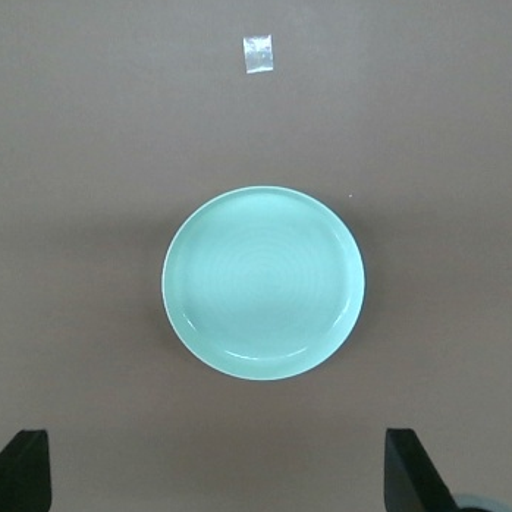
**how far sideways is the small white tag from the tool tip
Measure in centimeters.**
1.3 cm to the right

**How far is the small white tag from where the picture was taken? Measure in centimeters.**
49.5 cm

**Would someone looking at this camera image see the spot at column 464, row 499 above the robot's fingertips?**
No

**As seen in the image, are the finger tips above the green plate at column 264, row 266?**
No

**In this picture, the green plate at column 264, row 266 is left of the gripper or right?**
Right

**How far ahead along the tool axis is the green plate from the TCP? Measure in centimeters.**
36.8 cm

